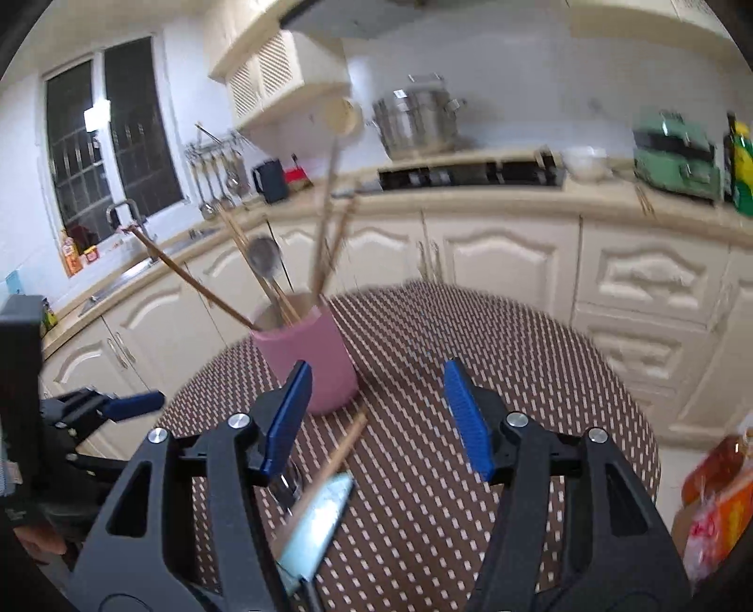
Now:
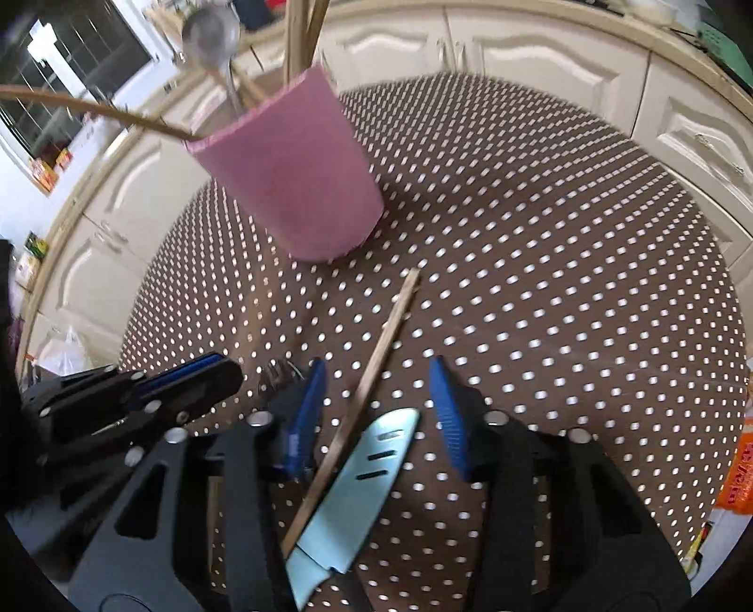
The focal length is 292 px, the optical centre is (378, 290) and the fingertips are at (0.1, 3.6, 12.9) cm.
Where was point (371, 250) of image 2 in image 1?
[347, 410]
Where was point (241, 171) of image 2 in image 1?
[280, 356]
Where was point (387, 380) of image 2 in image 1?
[345, 468]
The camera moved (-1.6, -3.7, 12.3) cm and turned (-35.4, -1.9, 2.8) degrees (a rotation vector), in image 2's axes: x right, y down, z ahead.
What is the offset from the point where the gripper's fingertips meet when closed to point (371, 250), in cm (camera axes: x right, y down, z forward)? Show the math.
In image 1: (347, 410)
Lens distortion: too large to triangulate
Depth ≈ 17.9 cm
Right of the camera = (x - centre x) · depth / focal length = (371 - 378) · 17.9 / 292 = -0.4 cm
Down from the camera = (y - centre y) · depth / focal length = (250 - 290) · 17.9 / 292 = -2.5 cm
Offset = (right, down, depth) - fingertips = (-0.4, -2.5, 17.9) - (0.1, 3.6, 12.9) = (-0.5, -6.1, 5.0) cm
Would closing now pinch that exact spot? no
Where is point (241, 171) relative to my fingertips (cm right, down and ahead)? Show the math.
In image 1: (280, 356)
Lens distortion: too large to triangulate
Depth ≈ 11.3 cm
Right of the camera ≈ -6.2 cm
Down from the camera ≈ -5.4 cm
Offset = (right, down, depth) - fingertips = (-6.2, -5.4, 11.3) - (0.1, 3.6, 12.9) = (-6.3, -9.0, -1.6) cm
Would closing now pinch that exact spot? no
